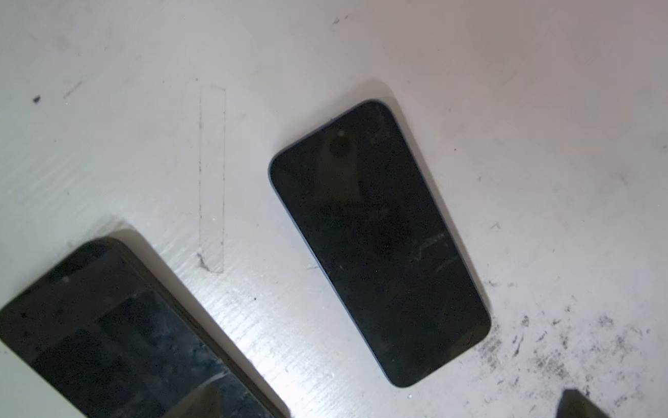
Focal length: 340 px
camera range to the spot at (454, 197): 188 mm.
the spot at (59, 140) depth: 187 mm.
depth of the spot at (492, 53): 177 mm.
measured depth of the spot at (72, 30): 180 mm.
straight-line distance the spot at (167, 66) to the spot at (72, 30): 42 mm.
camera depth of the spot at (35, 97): 184 mm.
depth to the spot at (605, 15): 173 mm.
